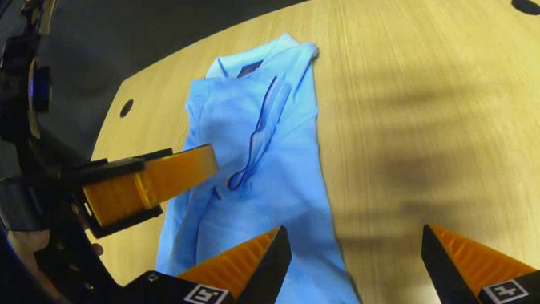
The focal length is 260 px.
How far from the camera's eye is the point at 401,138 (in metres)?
0.212

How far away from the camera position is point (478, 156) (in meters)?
0.165

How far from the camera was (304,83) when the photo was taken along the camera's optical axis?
0.302m

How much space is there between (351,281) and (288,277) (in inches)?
2.23

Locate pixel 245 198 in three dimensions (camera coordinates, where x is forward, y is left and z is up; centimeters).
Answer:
(26.6, 2.7, -5.5)

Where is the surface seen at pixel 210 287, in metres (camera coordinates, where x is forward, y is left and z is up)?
(0.089, 0.029, -0.061)

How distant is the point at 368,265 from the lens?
0.182 metres

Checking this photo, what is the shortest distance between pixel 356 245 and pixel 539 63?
304 millimetres

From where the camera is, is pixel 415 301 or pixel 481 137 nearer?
pixel 415 301

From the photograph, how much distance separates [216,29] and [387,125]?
44.8 centimetres

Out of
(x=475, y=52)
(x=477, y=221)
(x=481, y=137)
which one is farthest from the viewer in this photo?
(x=475, y=52)

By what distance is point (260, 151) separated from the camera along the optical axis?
0.283 meters

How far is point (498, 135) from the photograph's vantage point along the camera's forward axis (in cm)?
16.0

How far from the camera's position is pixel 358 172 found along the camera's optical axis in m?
0.221

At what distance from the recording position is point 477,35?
8.10 inches

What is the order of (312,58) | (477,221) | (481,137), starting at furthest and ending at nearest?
(312,58) → (481,137) → (477,221)

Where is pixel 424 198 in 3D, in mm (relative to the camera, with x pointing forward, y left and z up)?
(179, -122, -47)

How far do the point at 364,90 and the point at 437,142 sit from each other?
105 millimetres

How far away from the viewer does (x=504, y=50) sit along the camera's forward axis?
0.179 metres

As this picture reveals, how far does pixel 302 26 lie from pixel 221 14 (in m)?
0.190

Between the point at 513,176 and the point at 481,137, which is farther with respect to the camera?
the point at 481,137

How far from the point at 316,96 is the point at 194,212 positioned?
0.208m

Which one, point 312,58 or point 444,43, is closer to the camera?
point 444,43
